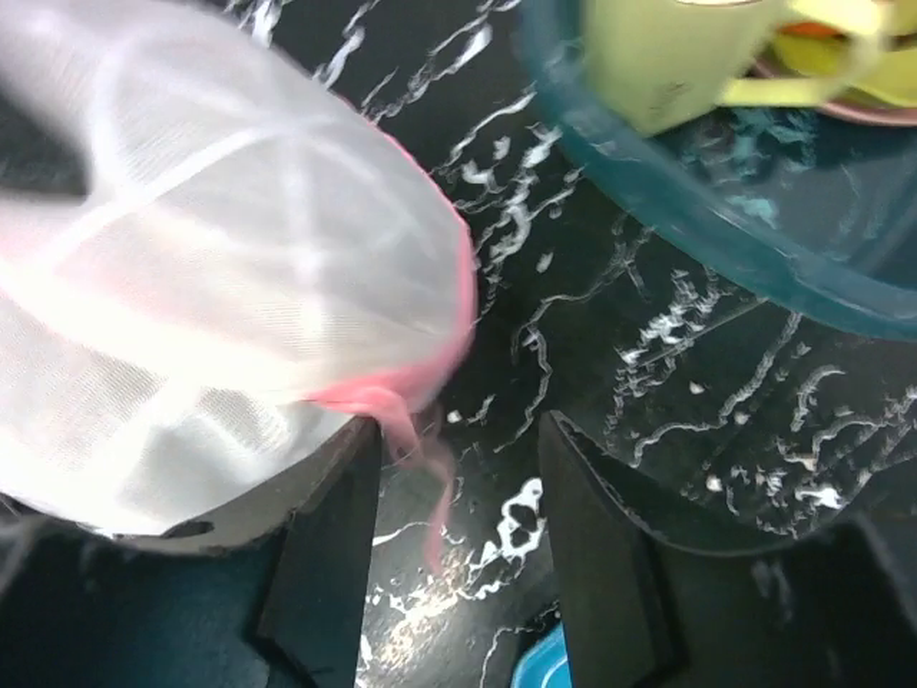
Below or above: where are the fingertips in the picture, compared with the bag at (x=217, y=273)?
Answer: below
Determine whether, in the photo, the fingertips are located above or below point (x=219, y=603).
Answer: above
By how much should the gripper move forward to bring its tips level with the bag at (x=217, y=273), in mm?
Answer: approximately 23 mm
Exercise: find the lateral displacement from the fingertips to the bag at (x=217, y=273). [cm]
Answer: 6.0 cm left
